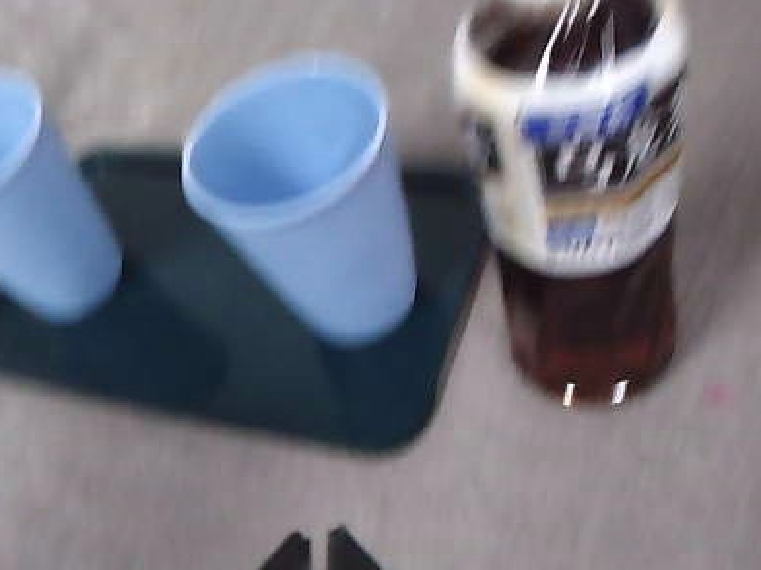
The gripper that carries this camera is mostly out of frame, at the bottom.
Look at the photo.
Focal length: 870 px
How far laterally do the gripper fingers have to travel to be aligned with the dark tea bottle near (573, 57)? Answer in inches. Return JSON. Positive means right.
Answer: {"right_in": 2.6}
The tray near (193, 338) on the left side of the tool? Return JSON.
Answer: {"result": true}
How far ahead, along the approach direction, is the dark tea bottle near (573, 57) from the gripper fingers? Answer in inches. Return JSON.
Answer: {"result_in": 5.3}
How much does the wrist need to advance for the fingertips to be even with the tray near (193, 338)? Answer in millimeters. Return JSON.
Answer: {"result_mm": 300}
